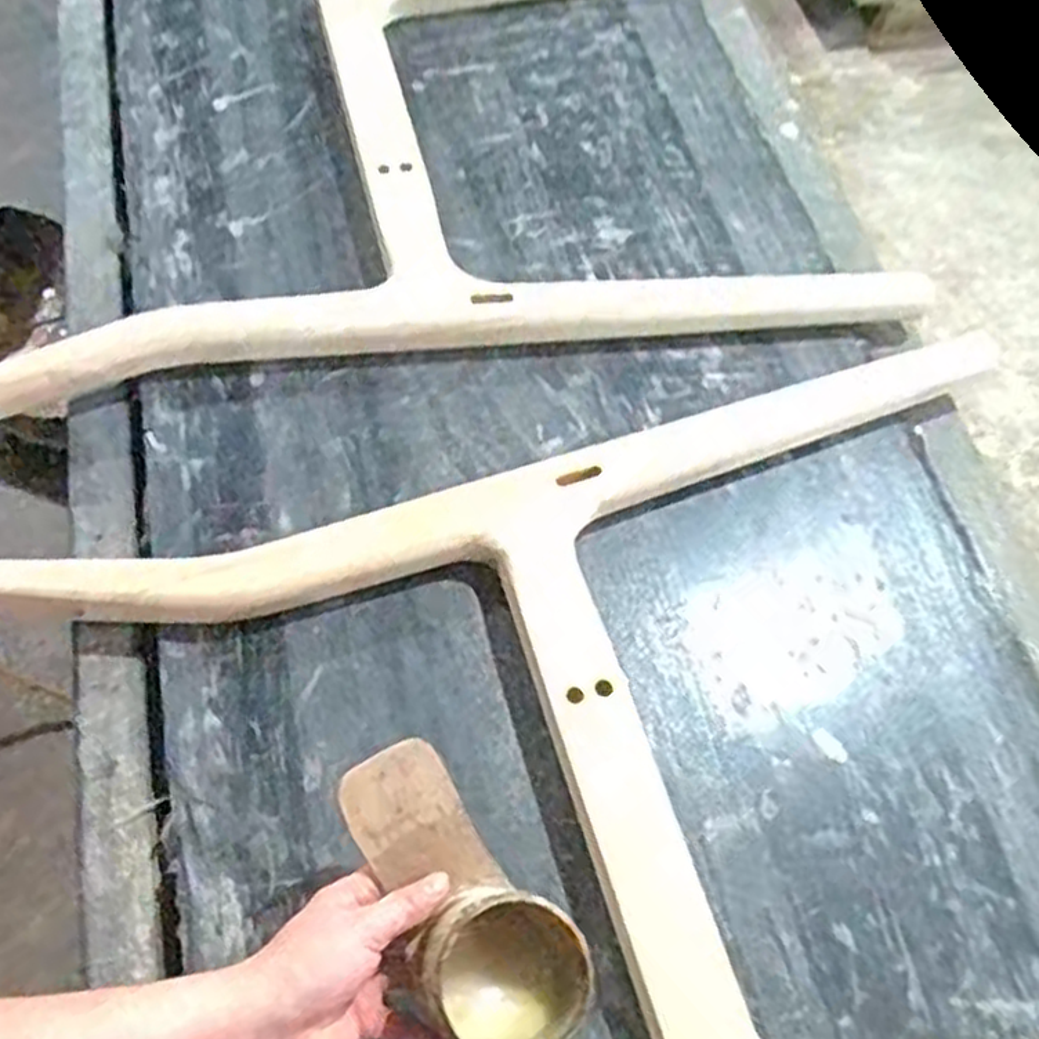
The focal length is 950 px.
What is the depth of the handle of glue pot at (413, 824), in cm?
51.0
